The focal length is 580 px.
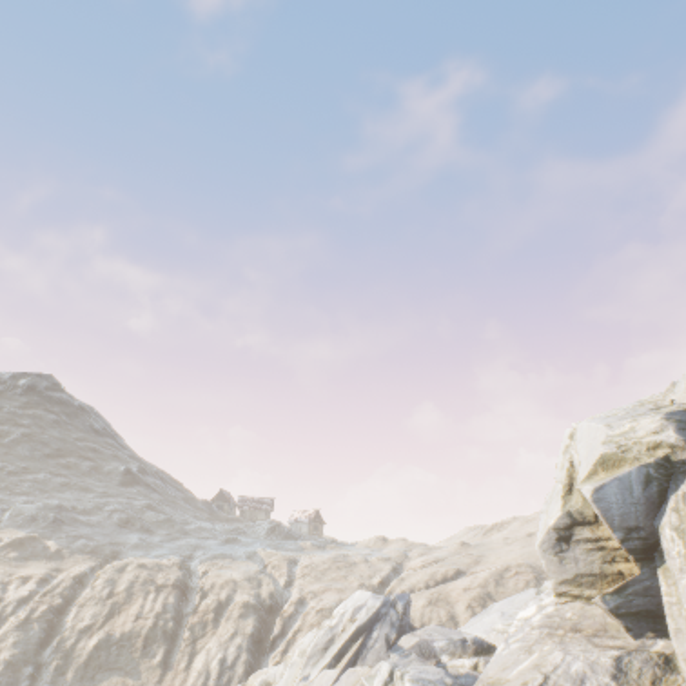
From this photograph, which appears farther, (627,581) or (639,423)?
(639,423)

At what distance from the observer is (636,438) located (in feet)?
80.5

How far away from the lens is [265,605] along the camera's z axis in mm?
46170

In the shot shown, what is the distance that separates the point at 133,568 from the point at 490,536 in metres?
45.6

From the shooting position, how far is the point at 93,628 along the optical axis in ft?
128

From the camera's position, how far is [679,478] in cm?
2284

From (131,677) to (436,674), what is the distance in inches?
868

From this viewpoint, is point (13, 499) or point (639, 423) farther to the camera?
point (13, 499)

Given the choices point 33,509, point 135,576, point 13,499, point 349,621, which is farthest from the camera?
point 13,499

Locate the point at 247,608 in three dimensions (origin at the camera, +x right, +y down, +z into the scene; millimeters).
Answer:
(-7728, 21530, 43677)

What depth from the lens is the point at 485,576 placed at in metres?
47.4

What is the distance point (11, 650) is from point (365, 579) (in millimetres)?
30507

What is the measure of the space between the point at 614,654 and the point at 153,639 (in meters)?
31.3

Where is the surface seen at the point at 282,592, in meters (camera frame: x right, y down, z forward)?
(-5.78, 23.43, 51.19)

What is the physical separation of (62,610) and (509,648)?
34995mm

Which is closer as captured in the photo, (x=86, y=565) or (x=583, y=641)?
(x=583, y=641)

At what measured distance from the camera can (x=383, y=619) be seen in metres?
30.8

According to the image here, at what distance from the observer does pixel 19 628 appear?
37.0m

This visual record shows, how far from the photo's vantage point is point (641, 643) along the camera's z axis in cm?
2191

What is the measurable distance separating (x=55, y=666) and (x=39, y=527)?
28.4 m

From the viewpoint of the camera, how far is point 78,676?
112 ft

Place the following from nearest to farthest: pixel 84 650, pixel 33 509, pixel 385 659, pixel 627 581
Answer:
pixel 627 581 < pixel 385 659 < pixel 84 650 < pixel 33 509

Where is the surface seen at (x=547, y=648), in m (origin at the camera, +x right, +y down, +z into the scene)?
(8.10, 12.56, 23.62)
